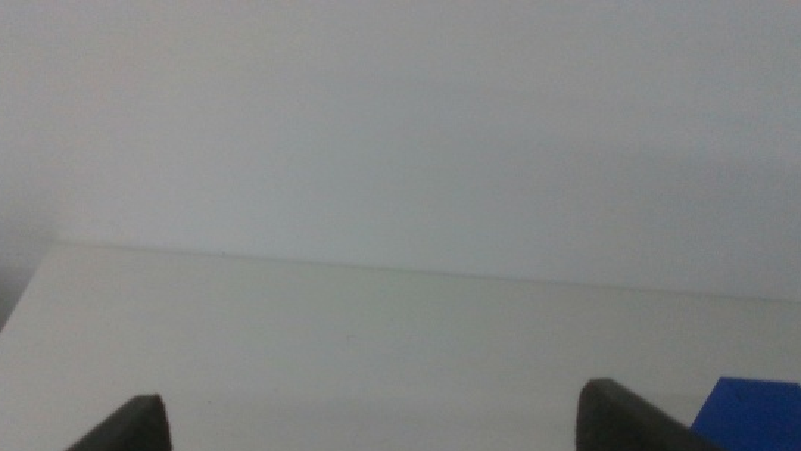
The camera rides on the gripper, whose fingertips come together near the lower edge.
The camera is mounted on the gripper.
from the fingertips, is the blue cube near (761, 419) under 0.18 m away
no
